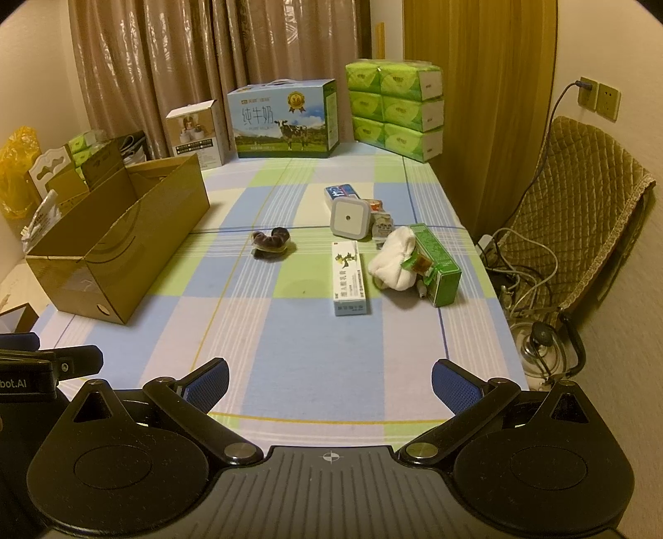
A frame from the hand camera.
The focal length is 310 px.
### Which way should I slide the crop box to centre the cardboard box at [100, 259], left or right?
Left.

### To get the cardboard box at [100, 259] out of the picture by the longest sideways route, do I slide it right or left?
Right.

